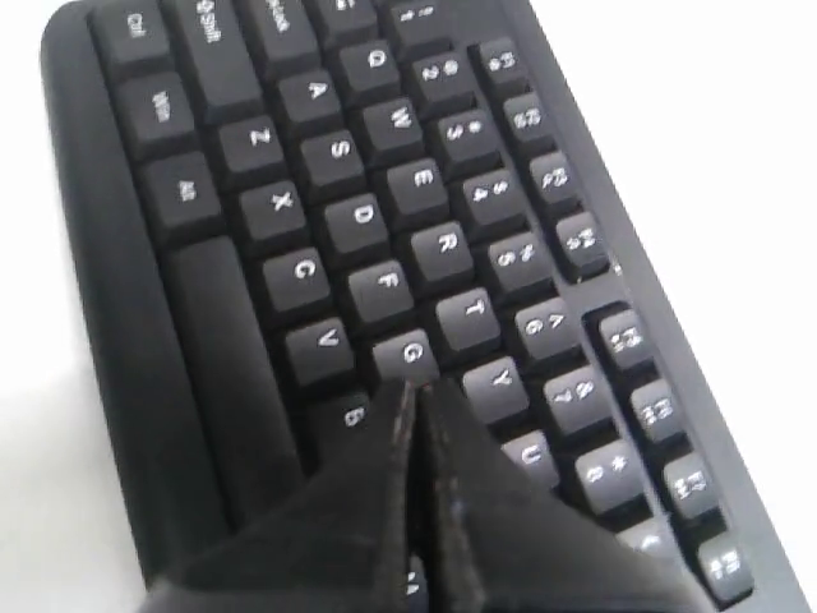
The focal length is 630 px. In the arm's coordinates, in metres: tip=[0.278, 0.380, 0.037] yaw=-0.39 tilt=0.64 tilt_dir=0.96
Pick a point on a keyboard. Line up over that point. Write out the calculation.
Keyboard: at (327, 198)
Where the gripper would land: (392, 456)
Gap right in the picture ≈ -0.018 m
Gap up in the picture ≈ 0.065 m
Picture right, in the arm's axes = (cos(yaw), sin(yaw)) = (cos(-0.39), sin(-0.39)) = (0.925, -0.380)
Picture up, in the arm's axes = (-sin(yaw), cos(yaw)) = (0.380, 0.925)
Move = gap right × picture right + gap up × picture up = -0.018 × (0.925, -0.380) + 0.065 × (0.380, 0.925) = (0.008, 0.067) m
Goal = tip + move = (0.278, 0.380) + (0.008, 0.067) = (0.286, 0.447) m
Length of the move = √(0.008² + 0.067²) = 0.067 m
Already lined up (within 0.02 m)? 0.067 ≥ 0.02, so no
